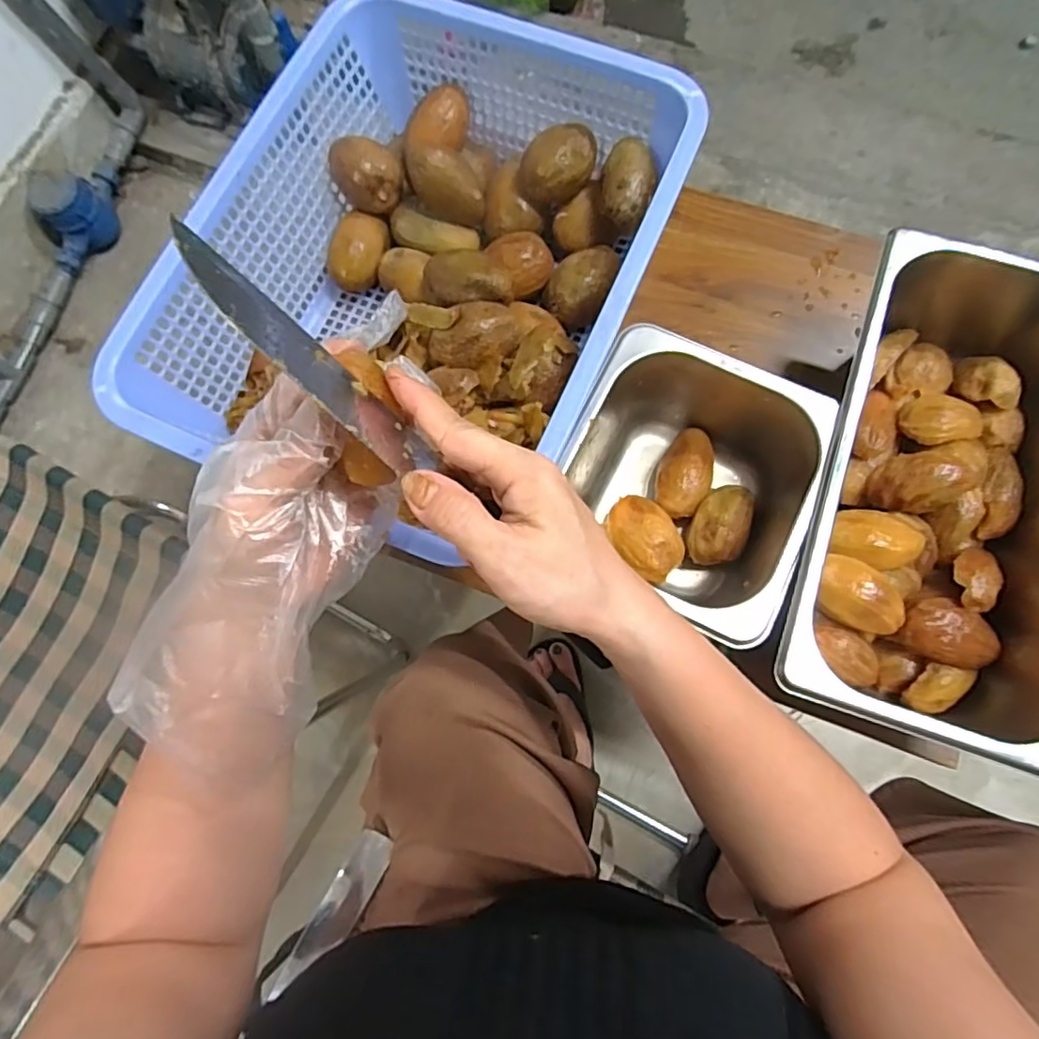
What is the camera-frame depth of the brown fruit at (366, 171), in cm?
47.1
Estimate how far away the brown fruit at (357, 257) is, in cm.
49.3
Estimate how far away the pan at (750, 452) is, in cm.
42.1
